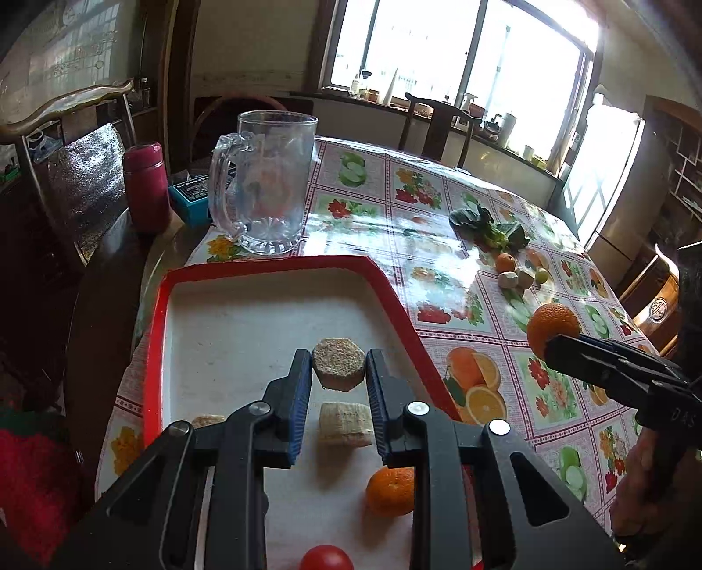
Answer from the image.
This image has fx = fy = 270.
Could you tell me the width of the tan hexagonal block at (339, 363)?

Approximately 0.9 inches.

How much is the distance from the dark wooden chair at (435, 125) to the red tray at (381, 287)?

About 55.8 inches, straight-line.

I'd like to know which is nearer the camera: the dark wooden chair at (435, 125) or the red tray at (381, 287).

It's the red tray.

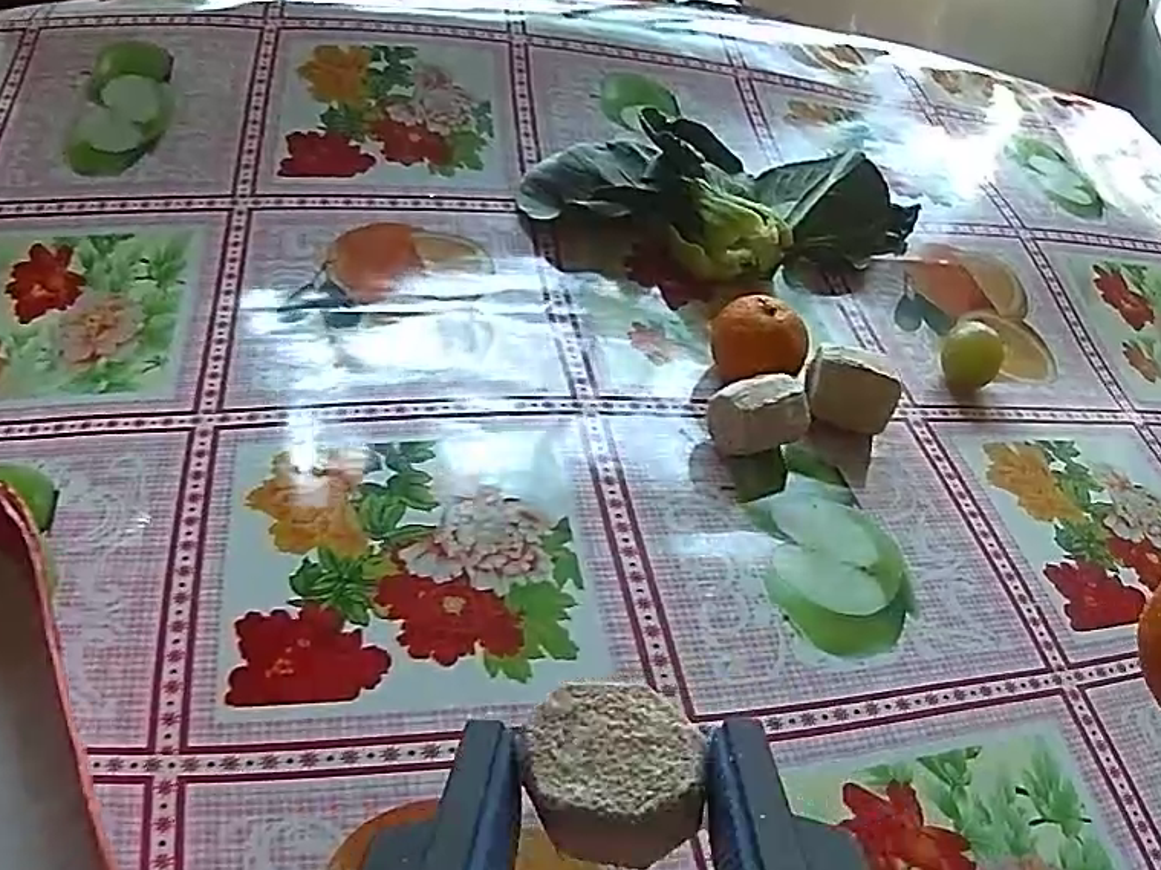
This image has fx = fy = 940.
Could you tell me the width of the round tan chunk at (614, 768)?

Approximately 0.9 inches.

How much is the distance from the small green fruit at (975, 353) to the worktop at (383, 419)?

About 8.8 inches, straight-line.

I'd like to know which is nearer the camera: the round tan chunk at (614, 768) or the worktop at (383, 419).

It's the round tan chunk.

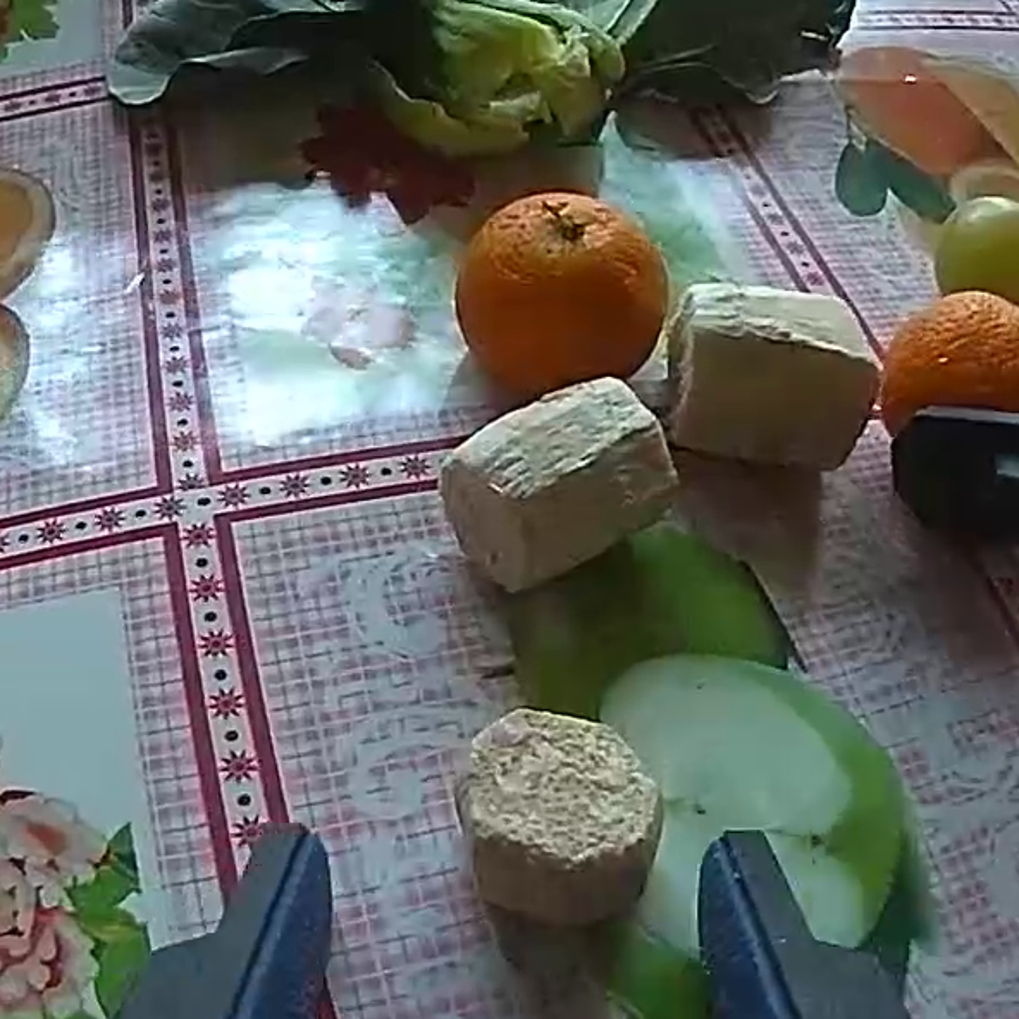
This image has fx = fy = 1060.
Could you tell me the width of the tan chunk at (561, 813)?

Approximately 0.9 inches.

